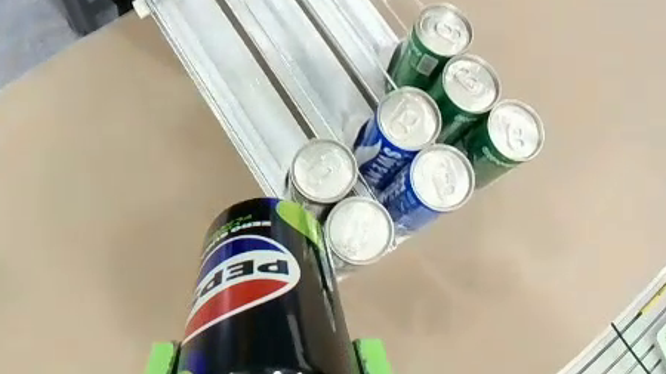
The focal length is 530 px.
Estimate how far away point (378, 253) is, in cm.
39.6
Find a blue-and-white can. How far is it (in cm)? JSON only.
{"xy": [404, 123], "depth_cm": 39.9}
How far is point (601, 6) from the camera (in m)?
0.588
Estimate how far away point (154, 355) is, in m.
0.129
